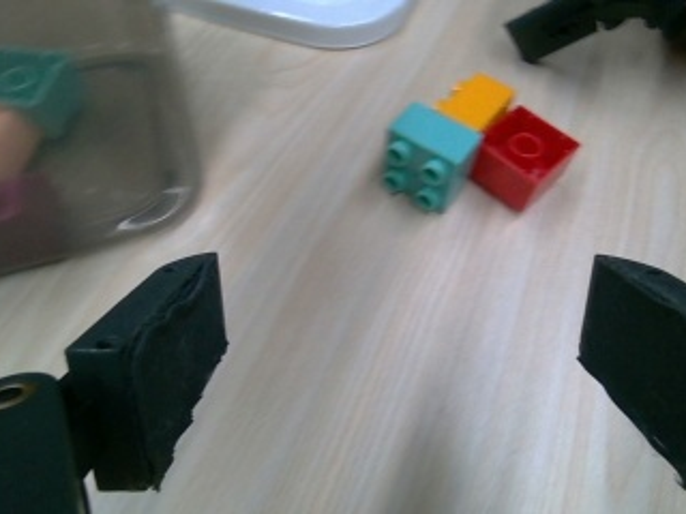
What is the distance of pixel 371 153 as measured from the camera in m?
0.213

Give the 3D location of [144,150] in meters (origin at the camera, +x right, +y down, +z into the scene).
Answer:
(-0.089, -0.048, 0.213)

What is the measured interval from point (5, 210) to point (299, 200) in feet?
0.334

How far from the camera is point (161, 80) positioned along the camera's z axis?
0.238m

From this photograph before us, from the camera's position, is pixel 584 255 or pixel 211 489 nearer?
pixel 211 489

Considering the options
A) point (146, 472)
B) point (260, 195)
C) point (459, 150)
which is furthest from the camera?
point (260, 195)

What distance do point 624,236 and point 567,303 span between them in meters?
0.045

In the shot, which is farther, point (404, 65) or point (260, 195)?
point (404, 65)

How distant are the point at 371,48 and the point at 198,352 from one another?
0.218m

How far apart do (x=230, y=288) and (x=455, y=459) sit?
9.9 centimetres

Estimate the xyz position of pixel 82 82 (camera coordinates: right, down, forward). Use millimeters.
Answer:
(-130, -87, 236)

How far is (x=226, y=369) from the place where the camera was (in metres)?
0.161

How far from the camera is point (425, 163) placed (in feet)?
0.586

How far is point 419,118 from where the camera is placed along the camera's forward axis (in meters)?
0.180

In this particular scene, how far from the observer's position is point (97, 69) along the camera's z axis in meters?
0.241

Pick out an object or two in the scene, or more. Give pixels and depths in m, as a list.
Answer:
- teal brick (431, 155): 0.174 m

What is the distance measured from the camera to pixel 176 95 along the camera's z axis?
232mm

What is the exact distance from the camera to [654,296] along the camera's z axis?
75 millimetres
